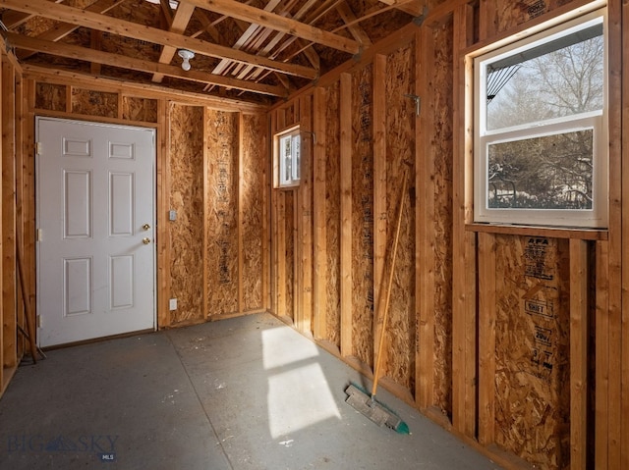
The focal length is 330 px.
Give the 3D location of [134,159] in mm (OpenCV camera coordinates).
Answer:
(-2078, -872, 3807)

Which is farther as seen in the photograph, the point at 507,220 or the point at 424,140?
the point at 424,140

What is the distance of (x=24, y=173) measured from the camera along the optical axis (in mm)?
3270

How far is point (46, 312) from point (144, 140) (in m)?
2.11

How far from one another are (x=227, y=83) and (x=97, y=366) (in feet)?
10.6

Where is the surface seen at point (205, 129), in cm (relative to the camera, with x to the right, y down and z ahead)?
(-139, -136, 422)

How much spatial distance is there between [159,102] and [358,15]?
2.46 m

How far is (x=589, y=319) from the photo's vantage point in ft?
5.33

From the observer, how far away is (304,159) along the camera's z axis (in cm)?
374

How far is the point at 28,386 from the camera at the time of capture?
2.71 meters

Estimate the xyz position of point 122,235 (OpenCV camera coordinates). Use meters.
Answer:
(-2.19, 0.00, 3.76)

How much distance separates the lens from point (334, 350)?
3326mm

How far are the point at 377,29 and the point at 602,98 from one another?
1944 mm

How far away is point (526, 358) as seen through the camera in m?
1.87

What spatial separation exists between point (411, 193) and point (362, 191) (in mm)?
578

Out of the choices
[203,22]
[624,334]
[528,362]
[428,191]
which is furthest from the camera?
[203,22]

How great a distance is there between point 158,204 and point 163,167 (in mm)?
456

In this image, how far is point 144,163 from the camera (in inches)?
152

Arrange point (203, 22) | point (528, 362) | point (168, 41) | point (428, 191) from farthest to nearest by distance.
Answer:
point (203, 22), point (168, 41), point (428, 191), point (528, 362)

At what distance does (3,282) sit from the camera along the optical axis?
2936mm

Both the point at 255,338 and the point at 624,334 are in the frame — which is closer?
the point at 624,334

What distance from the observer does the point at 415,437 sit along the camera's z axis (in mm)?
2121

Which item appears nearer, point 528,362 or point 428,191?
point 528,362
